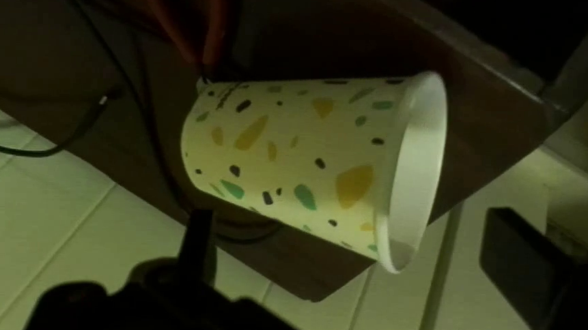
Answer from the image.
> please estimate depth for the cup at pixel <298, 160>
21.7 centimetres from the camera.
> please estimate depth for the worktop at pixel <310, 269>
39.4 centimetres from the camera.
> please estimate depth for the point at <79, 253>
39.4 centimetres from the camera.
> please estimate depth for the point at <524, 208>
67.4 centimetres from the camera.
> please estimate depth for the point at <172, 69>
30.5 centimetres from the camera.
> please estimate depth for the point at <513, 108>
23.6 centimetres from the camera.
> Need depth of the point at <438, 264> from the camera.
Maybe 55.0 centimetres.
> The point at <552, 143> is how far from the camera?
Roughly 66.8 centimetres.
